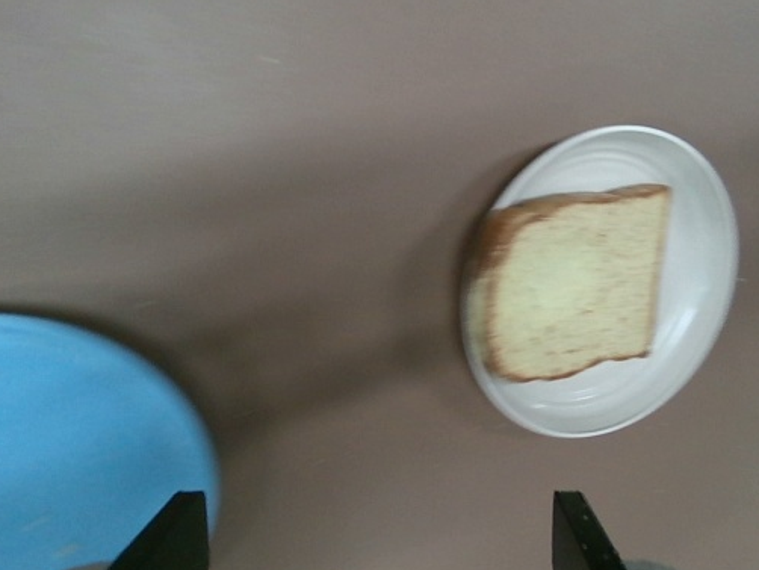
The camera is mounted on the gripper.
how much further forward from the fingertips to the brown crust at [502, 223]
Approximately 166 mm.
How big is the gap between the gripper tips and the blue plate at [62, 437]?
It's 209 mm.
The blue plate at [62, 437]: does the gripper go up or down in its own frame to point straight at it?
For pointing at the blue plate at [62, 437], the required vertical shift in the end effector's frame is down.
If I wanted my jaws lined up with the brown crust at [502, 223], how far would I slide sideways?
56 mm right to line up with the brown crust at [502, 223].
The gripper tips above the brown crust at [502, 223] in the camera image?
No.
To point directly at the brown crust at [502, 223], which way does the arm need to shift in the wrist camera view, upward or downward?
Up, in the image.
